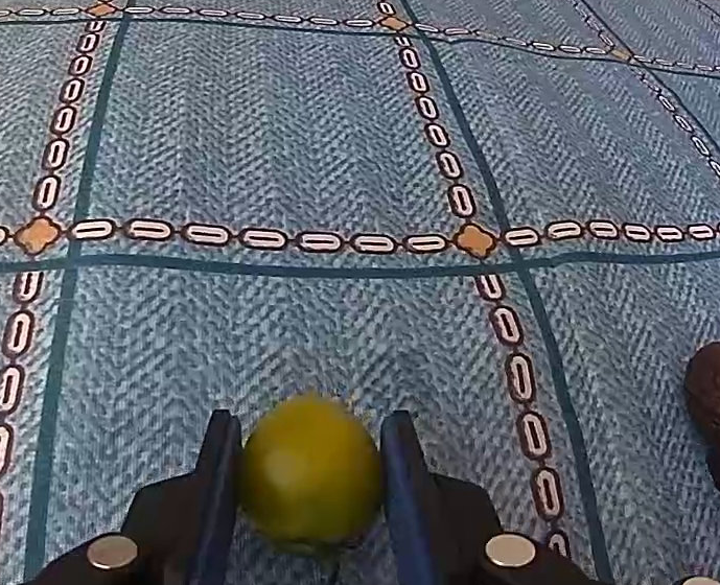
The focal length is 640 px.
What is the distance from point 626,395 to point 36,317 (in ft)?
0.517

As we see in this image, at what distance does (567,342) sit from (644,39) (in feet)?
0.809

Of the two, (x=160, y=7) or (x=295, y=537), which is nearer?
(x=295, y=537)

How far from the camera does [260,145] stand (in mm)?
203

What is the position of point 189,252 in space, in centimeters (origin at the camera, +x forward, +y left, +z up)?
(16.9, 4.6, 1.1)

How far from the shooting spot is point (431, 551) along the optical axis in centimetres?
8.3

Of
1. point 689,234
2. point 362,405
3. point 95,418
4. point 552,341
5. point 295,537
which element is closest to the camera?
point 295,537

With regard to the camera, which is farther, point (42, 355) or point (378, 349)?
point (378, 349)

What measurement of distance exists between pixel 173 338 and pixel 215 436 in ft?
0.152

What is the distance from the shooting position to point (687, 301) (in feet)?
0.636

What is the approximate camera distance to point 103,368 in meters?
0.141

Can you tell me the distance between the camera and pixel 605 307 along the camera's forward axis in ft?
0.609

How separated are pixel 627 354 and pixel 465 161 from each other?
3.36 inches

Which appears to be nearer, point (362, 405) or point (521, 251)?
point (362, 405)

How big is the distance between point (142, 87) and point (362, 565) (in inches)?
6.72

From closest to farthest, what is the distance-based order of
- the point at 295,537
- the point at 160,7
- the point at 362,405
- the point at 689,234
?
the point at 295,537
the point at 362,405
the point at 689,234
the point at 160,7

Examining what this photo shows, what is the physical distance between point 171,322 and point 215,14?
0.162 metres

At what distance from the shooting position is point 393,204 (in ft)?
0.651

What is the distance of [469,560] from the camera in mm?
82

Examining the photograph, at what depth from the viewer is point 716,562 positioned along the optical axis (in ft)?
0.454

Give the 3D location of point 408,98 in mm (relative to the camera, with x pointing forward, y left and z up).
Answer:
(234, -19, 73)

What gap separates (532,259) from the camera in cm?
19.3

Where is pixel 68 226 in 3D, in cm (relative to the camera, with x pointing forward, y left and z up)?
(16.6, 8.1, 1.8)
